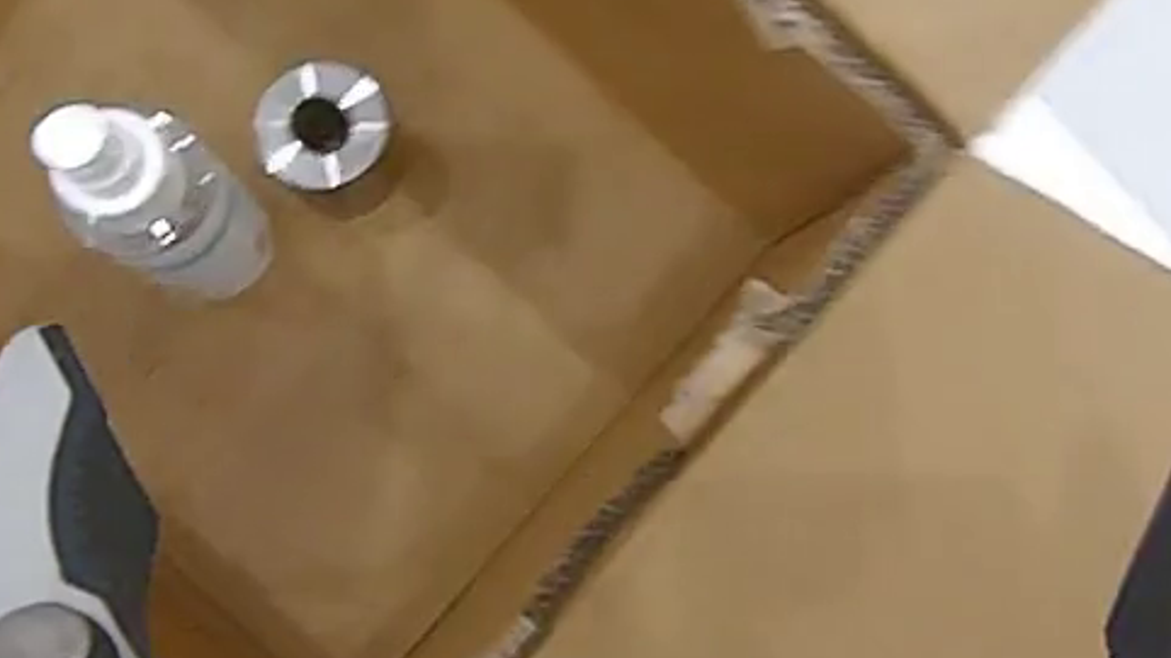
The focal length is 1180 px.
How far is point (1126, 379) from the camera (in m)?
0.260
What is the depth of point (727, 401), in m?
0.257
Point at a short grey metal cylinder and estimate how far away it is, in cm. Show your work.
Location: (321, 125)
Opposite edges: (253, 127), (392, 127)
Apparent size = 392 − 253 = 139 px
Actual size ≈ 4.0 cm
Distance from the camera = focal length × actual size ÷ apparent size = 1180 × 4.0 ÷ 139 = 34.0 cm
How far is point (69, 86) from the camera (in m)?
0.383
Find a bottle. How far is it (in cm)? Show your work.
Location: (137, 185)
Opposite edges: (97, 250), (202, 146)
Apparent size = √((202 − 97)² + (250 − 146)²) = 148 px
Actual size ≈ 3.7 cm
Distance from the camera = focal length × actual size ÷ apparent size = 1180 × 3.7 ÷ 148 = 29.5 cm
